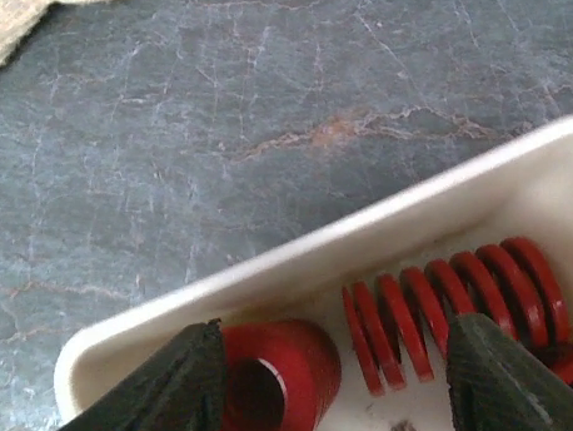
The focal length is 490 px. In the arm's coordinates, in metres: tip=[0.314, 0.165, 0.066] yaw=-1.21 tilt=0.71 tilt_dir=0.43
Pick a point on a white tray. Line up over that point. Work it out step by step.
White tray: pixel (335, 242)
Spot straight below the gripper: (334, 332)
Gap right in the picture ≈ 0.003 m
Gap up in the picture ≈ 0.018 m
Picture right, in the arm's axes = (cos(yaw), sin(yaw)) = (cos(-1.21), sin(-1.21)) = (0.353, -0.936)
Picture up, in the arm's axes = (-sin(yaw), cos(yaw)) = (0.936, 0.353)
Move = gap right × picture right + gap up × picture up = 0.003 × (0.353, -0.936) + 0.018 × (0.936, 0.353) = (0.018, 0.004) m
New position = tip + move = (0.314, 0.165) + (0.018, 0.004) = (0.332, 0.169) m
Length of the move = √(0.018² + 0.004²) = 0.018 m
Lined up to begin with (within 0.02 m)? 0.018 < 0.02, so yes
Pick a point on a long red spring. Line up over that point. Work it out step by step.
Long red spring: pixel (461, 290)
Spot straight below the gripper: (334, 332)
Gap right in the picture ≈ 0.033 m
Gap up in the picture ≈ 0.010 m
Picture right, in the arm's axes = (cos(yaw), sin(yaw)) = (cos(-1.21), sin(-1.21)) = (0.353, -0.936)
Picture up, in the arm's axes = (-sin(yaw), cos(yaw)) = (0.936, 0.353)
Move = gap right × picture right + gap up × picture up = 0.033 × (0.353, -0.936) + 0.010 × (0.936, 0.353) = (0.021, -0.027) m
New position = tip + move = (0.314, 0.165) + (0.021, -0.027) = (0.335, 0.138) m
Length of the move = √(0.021² + (-0.027)²) = 0.034 m
Lined up to begin with (within 0.02 m)? 0.034 ≥ 0.02, so no
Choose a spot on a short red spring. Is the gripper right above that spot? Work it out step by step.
Short red spring: pixel (279, 380)
Spot straight below the gripper: (334, 332)
Gap right in the picture ≈ -0.009 m
Gap up in the picture ≈ -0.007 m
Picture right, in the arm's axes = (cos(yaw), sin(yaw)) = (cos(-1.21), sin(-1.21)) = (0.353, -0.936)
Picture up, in the arm's axes = (-sin(yaw), cos(yaw)) = (0.936, 0.353)
Move = gap right × picture right + gap up × picture up = -0.009 × (0.353, -0.936) + (-0.007) × (0.936, 0.353) = (-0.010, 0.006) m
New position = tip + move = (0.314, 0.165) + (-0.010, 0.006) = (0.304, 0.171) m
Length of the move = √((-0.010)² + 0.006²) = 0.012 m
Lined up (within 0.02 m)? 0.012 < 0.02, so yes
